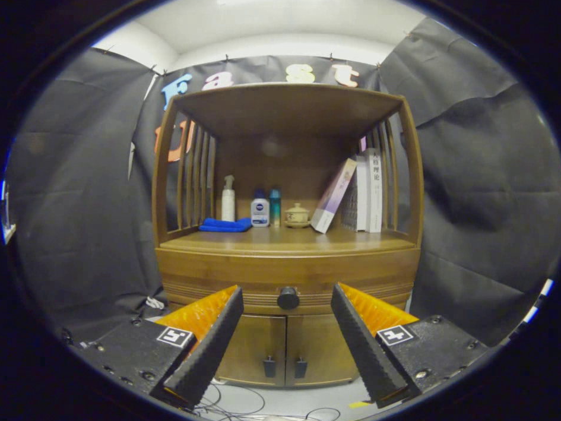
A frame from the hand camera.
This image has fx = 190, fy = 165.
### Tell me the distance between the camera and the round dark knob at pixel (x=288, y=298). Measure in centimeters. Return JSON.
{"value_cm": 27.0}

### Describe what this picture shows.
A two-fingered gripper faces a wooden cabinet whose open shelf holds bottles, a cloth, a small lidded cup and some books or boxes, with dark fabric hung behind it.

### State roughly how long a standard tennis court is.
A standard tennis court is about 23.8 metres (78 feet) long.

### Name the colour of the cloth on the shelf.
Bright blue.

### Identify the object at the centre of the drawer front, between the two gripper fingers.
It is a round dark knob.

